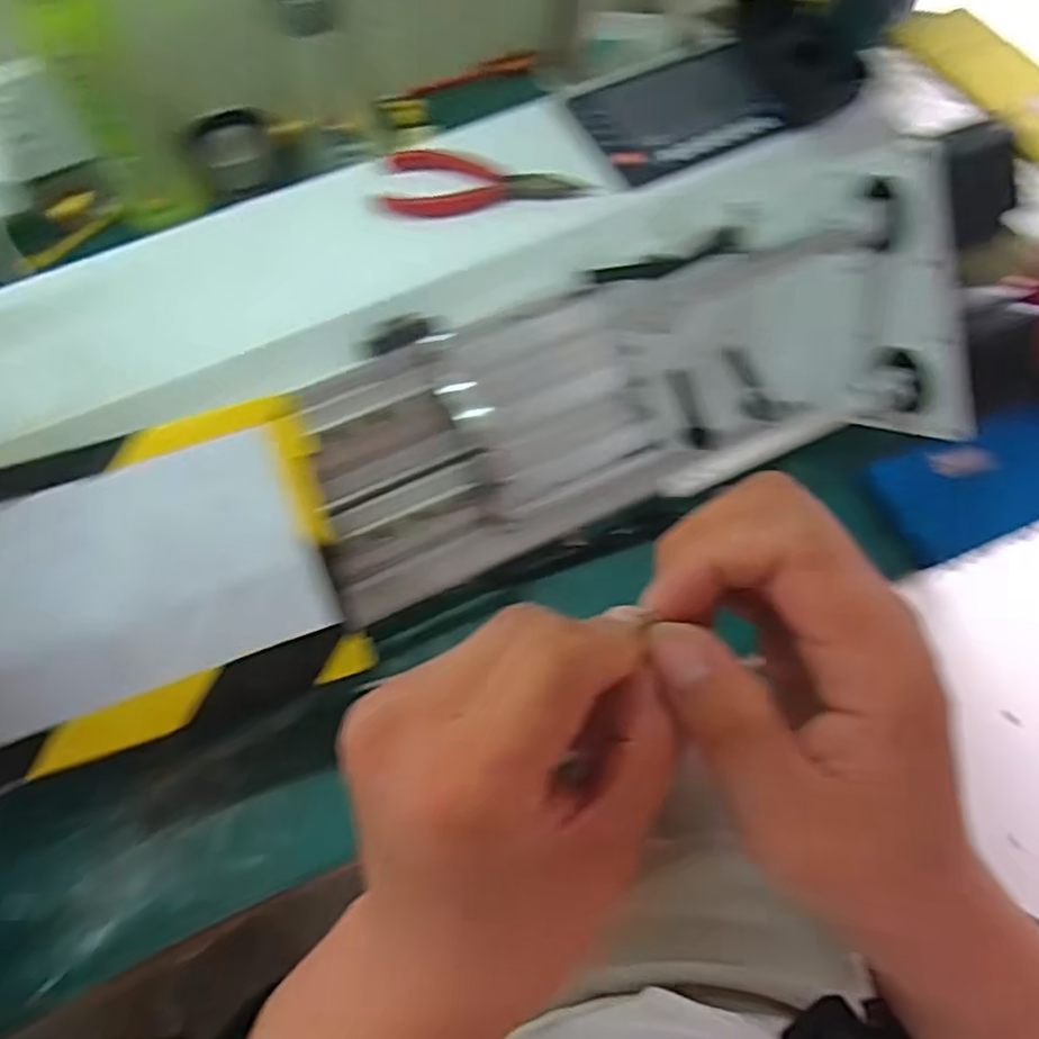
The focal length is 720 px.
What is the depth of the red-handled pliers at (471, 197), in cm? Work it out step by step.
Edge pixels: (386, 170), (592, 188)
Actual size parallel to the image plane ≈ 12.1 cm
Apparent size = √((592 − 386)² + (188 − 170)²) = 207 px
Distance = focal length × actual size / apparent size = 720 × 12.1 / 207 = 42.1 cm
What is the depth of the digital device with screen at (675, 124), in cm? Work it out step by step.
Edge pixels: (596, 145), (756, 84)
Actual size parallel to the image plane ≈ 10.7 cm
Apparent size = √((756 − 596)² + (145 − 84)²) = 171 px
Distance = focal length × actual size / apparent size = 720 × 10.7 / 171 = 45.1 cm
